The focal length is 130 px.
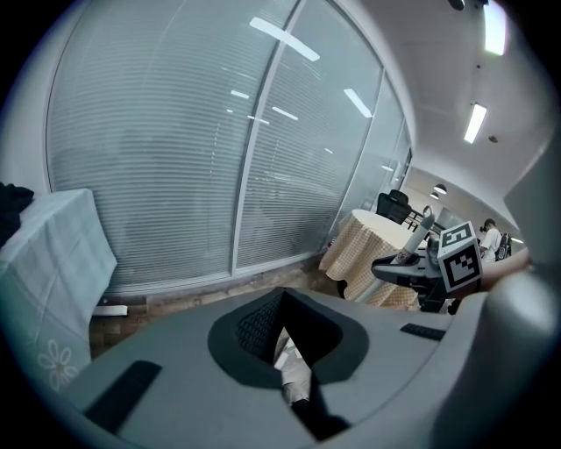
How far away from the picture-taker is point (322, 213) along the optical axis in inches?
49.74

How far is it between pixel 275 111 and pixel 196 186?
1.864 feet

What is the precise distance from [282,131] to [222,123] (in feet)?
1.090

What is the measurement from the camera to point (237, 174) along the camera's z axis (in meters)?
0.671

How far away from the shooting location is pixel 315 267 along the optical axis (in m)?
1.419

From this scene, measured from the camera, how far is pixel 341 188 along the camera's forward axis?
123.1cm

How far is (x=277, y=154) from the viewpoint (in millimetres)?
728

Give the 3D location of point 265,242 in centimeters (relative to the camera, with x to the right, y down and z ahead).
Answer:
(-13.2, 15.2, 104.5)

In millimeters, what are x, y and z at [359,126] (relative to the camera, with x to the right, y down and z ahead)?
(707, -878, 940)

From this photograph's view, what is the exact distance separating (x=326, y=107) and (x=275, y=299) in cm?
108.6

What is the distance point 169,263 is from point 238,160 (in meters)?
0.757

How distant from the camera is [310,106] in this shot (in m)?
0.653

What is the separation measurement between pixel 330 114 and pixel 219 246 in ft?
3.946

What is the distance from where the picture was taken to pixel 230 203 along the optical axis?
733 mm

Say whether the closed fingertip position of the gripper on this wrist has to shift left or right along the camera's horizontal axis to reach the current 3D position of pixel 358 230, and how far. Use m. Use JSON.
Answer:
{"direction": "right", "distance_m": 0.502}

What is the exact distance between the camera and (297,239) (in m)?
1.268

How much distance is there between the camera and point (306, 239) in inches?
53.29

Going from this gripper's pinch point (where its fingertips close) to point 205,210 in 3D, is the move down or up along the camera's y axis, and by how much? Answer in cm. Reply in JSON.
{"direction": "up", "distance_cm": 12.7}

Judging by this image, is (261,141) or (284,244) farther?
(284,244)

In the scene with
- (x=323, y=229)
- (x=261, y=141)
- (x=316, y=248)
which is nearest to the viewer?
(x=261, y=141)

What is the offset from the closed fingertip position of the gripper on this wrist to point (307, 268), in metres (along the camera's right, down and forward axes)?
(0.268, 0.439, 1.270)

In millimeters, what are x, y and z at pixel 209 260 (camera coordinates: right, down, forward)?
(-503, 263, 845)

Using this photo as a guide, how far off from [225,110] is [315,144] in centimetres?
59.7

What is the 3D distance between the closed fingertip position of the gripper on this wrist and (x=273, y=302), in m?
0.028

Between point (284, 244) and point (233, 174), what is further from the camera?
point (284, 244)

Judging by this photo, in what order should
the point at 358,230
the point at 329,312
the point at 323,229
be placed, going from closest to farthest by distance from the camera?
the point at 329,312 < the point at 358,230 < the point at 323,229

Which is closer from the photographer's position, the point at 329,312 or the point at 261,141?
the point at 329,312
